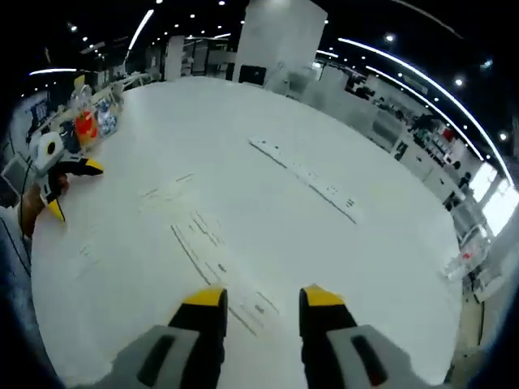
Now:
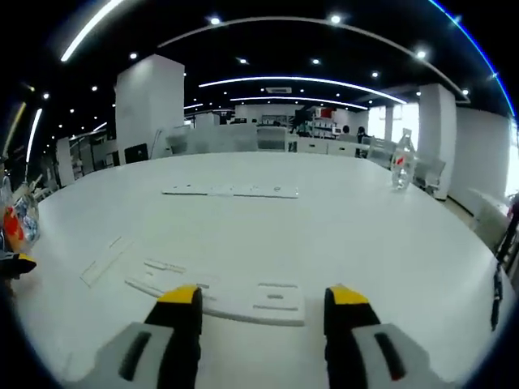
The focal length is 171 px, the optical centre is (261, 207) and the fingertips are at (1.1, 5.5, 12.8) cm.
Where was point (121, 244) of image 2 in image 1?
[187, 183]
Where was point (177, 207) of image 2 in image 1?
[252, 168]
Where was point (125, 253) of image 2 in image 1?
[184, 194]
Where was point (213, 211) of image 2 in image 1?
[279, 193]
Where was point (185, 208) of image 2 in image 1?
[258, 173]
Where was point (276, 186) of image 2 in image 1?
[351, 199]
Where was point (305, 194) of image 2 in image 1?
[369, 224]
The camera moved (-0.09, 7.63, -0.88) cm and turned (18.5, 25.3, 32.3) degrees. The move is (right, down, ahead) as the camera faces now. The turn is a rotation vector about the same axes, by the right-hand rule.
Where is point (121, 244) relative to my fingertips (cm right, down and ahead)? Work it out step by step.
In image 1: (187, 183)
Lens distortion: too large to triangulate
Depth by eye ≈ 17.9 cm
Right of the camera ≈ -19.9 cm
Down from the camera ≈ 5.2 cm
Offset = (right, down, depth) - fingertips = (-19.9, 5.2, 17.9) - (1.1, 5.5, 12.8) = (-21.0, -0.3, 5.1) cm
Is that point where the fingertips would close? no
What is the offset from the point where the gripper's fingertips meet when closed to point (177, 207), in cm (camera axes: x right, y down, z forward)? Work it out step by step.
In image 1: (252, 168)
Lens distortion: small
With the camera's turn undone = (252, 168) rotated by (-18.5, -25.3, -32.3) degrees = (166, 256)
Parallax in y = 256 - 207 = 49 px
Pixels from centre = 256 - 207 = 49 px
Depth = (focal length × move down - pixels from centre × move ahead) / parallax = (171 × 7.63 - 49 × (-0.88)) / 49 = (1304.73 - (-43.12)) / 49 = 1347.85 / 49 = 27.5 cm
Right of the camera ≈ -14.7 cm
Down from the camera ≈ 0.0 cm
Offset = (right, down, depth) - fingertips = (-14.7, 0.0, 27.5) - (1.1, 5.5, 12.8) = (-15.8, -5.5, 14.7) cm
Is that point where the fingertips would close? no
